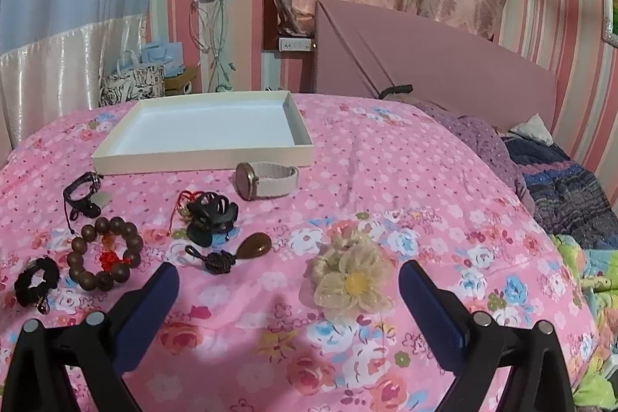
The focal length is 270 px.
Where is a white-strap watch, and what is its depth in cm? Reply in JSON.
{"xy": [259, 180], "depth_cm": 30.1}
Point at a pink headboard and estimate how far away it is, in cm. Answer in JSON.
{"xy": [369, 49], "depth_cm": 105.5}
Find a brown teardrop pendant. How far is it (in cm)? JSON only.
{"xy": [259, 243], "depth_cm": 25.6}
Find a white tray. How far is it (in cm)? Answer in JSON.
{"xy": [203, 131], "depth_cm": 45.4}
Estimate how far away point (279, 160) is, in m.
0.369
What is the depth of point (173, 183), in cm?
33.6
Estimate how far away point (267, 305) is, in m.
0.207
